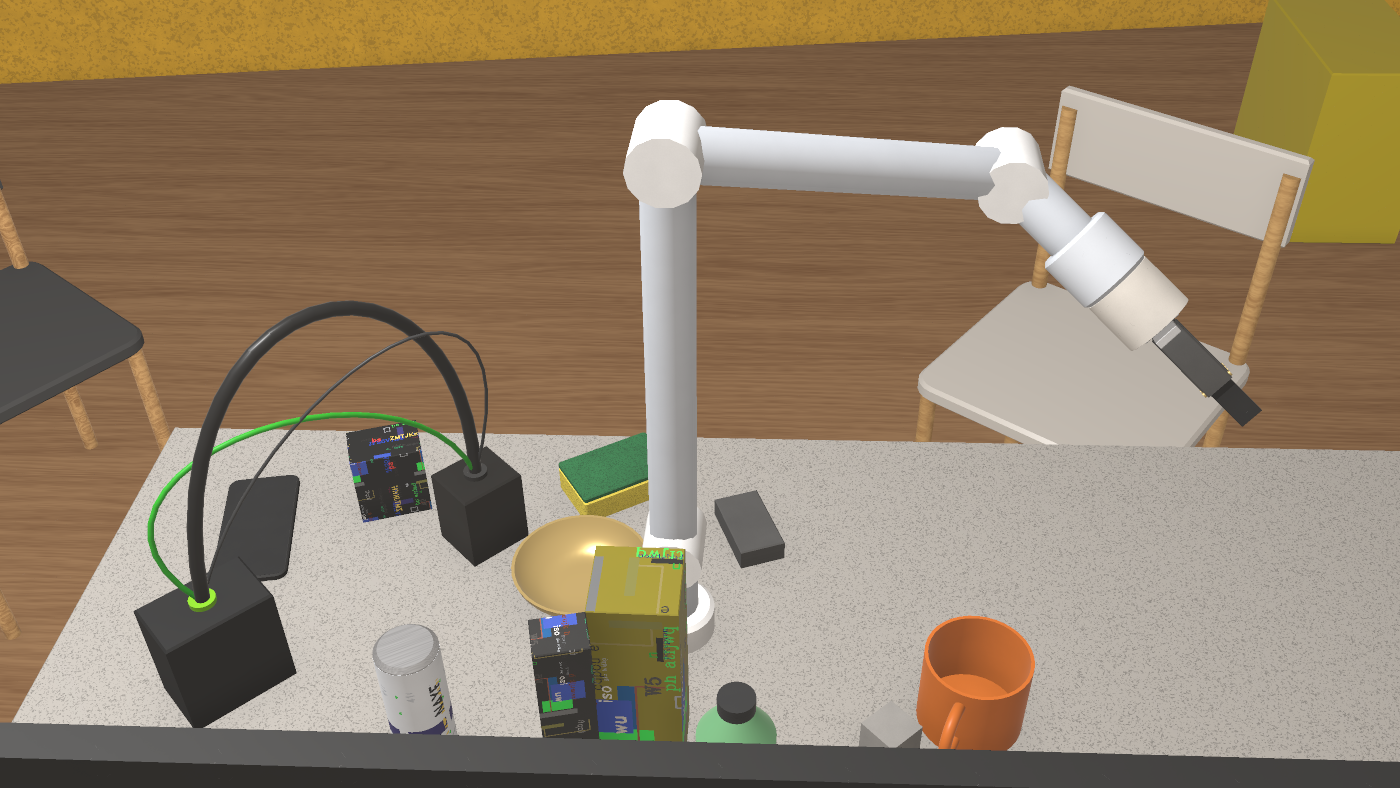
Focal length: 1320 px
Prompt: Range to the phone at (261, 525)?
Response: 1.35 m or so.

Prompt: Range to the point at (272, 413)?
Response: 2.93 m or so.

Prompt: Range to the point at (179, 109)?
Response: 4.12 m or so.

Prompt: Range to the box at (564, 676)?
Response: 0.97 m or so.

Prompt: Range to the mug at (975, 671)?
Response: 1.19 m or so.

